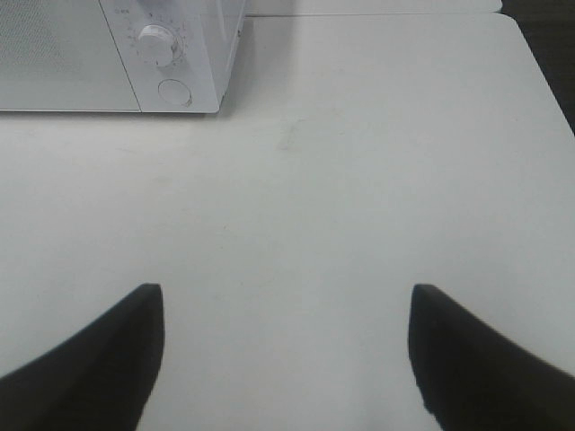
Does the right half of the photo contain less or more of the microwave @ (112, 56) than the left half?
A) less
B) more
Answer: A
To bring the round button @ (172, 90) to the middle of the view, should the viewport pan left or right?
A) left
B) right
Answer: A
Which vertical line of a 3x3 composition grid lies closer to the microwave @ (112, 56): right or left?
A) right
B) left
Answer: B
